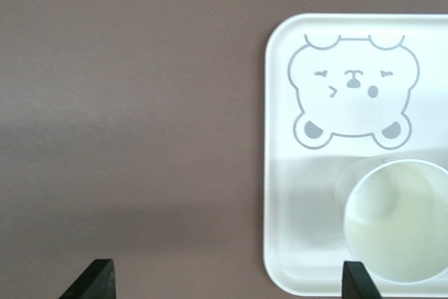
Suppose you drive the end effector forward by 24 centimetres. Would you still come up short of the cream bear tray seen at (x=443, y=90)? (yes/no)
Answer: no
camera image wise should i go up or down to be aiming at the cream bear tray
Answer: up
Left or right: where is the cream bear tray relative to the jaws?
Answer: right
